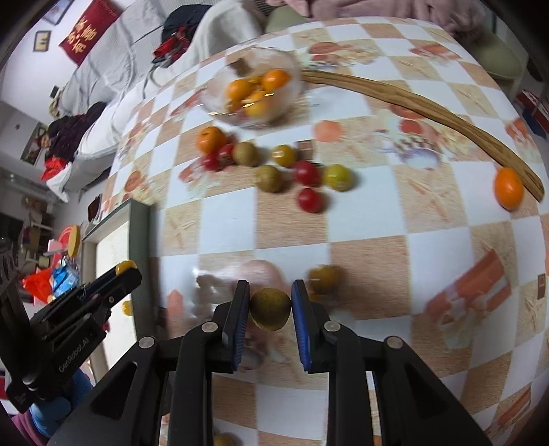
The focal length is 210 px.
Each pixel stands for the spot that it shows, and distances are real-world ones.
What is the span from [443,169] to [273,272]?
0.608ft

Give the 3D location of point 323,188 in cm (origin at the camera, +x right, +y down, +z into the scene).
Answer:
(4.7, -4.0, 17.9)

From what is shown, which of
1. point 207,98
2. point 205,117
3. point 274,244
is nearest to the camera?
point 274,244

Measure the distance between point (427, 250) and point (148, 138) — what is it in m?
0.458

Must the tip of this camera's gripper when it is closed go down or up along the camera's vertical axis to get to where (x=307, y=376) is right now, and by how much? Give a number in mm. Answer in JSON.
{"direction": "down", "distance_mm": 82}

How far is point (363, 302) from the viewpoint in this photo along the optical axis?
14.5cm

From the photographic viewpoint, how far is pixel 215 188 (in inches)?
8.88

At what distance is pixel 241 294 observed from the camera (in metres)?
0.102

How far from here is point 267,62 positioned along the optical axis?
215 mm

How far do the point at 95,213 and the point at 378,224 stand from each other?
2.232 meters

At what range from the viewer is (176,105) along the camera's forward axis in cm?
32.3

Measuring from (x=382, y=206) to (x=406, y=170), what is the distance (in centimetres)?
4.4

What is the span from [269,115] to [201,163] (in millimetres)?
104

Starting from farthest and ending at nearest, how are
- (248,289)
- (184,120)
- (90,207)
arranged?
(90,207) > (184,120) > (248,289)

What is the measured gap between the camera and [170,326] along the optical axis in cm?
21.0

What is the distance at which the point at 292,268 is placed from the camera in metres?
0.173

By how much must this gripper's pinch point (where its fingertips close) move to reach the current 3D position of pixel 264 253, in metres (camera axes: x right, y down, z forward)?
(-0.006, -0.020, 0.057)

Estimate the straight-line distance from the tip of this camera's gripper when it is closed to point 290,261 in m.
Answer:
0.050

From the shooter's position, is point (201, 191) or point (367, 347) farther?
point (201, 191)

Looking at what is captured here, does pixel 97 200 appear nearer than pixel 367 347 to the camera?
No

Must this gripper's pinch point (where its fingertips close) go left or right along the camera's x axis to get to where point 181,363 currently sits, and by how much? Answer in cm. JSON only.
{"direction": "left", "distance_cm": 2.9}

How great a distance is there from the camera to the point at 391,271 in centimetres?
14.2

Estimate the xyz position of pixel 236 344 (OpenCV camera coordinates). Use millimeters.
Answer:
(-12, 41, 70)

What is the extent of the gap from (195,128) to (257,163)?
14.3cm

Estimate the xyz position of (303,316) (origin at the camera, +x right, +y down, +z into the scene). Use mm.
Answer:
(14, 34, 82)

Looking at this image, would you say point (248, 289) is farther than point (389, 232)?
No

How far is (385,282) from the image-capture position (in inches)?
5.58
